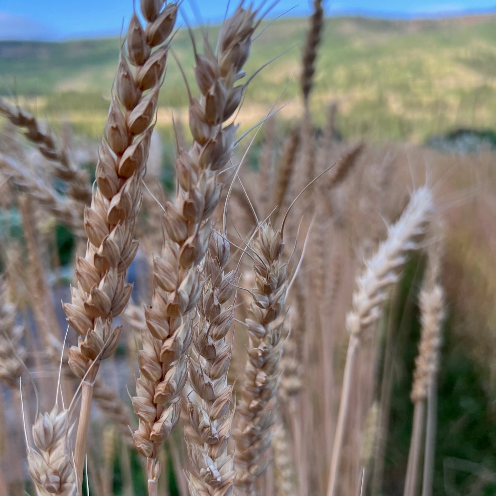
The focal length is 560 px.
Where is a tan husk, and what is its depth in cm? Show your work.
Location: (188, 236)
Edges: (150, 489), (240, 7)
Span in the image = sqrt((240 - 150)**2 + (489 - 7)**2) = 490 px
Physical span ~ 10.0 cm
Depth = focal length * physical span / span in the image = 560 * 10.0 / 490 = 11.4 cm
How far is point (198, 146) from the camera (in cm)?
11.2
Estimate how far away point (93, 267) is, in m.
0.13
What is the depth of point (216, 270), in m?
0.13
